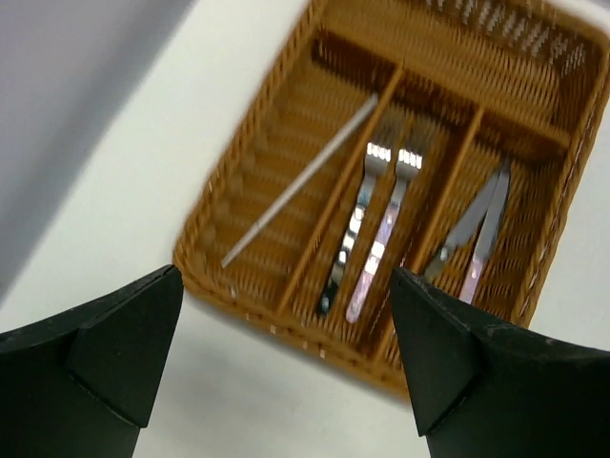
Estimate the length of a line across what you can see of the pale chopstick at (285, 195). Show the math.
Real span ≈ 23.5 cm
Edges: (222, 264), (377, 97)
Span in pixels = √((377 - 222)² + (264 - 97)²) = 228 px
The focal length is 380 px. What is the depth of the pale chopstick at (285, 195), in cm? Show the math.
Distance = focal length × real span / span in pixels = 380 × 23.5 / 228 = 39.2 cm
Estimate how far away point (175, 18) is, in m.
0.405
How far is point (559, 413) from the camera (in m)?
0.055
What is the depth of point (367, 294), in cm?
35.9
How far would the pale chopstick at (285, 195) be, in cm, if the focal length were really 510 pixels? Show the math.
Distance = focal length × real span / span in pixels = 510 × 23.5 / 228 = 52.6 cm
